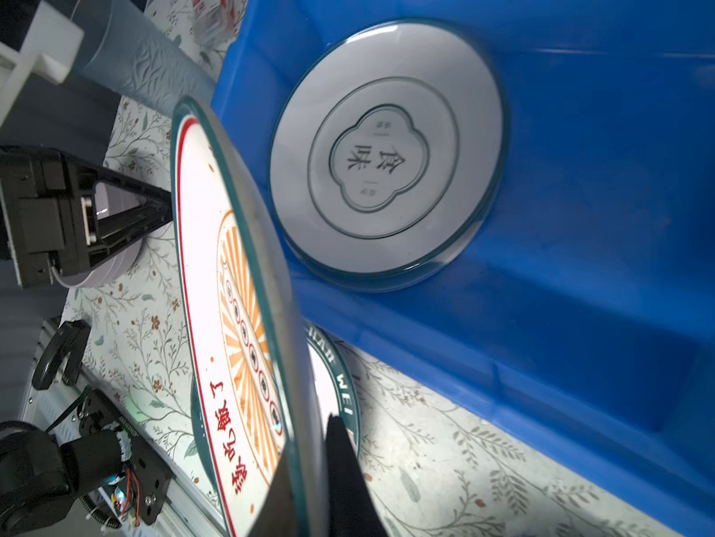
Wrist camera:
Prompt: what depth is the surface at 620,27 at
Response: In this image, the depth of the surface at 620,27 is roughly 8.2 in.

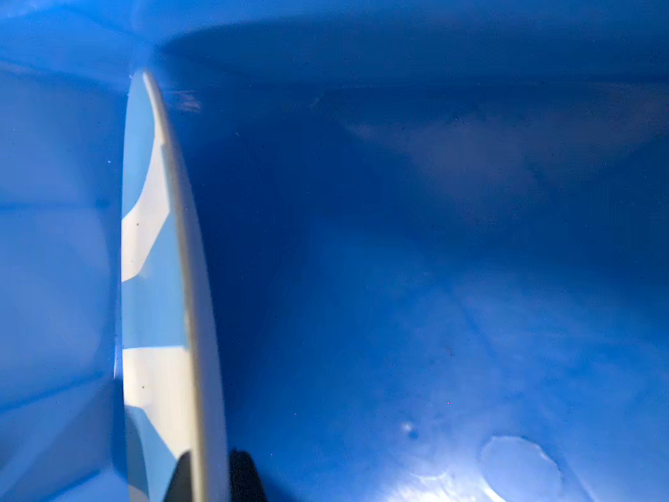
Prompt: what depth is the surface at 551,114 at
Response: In this image, the depth of the surface at 551,114 is roughly 5.2 in.

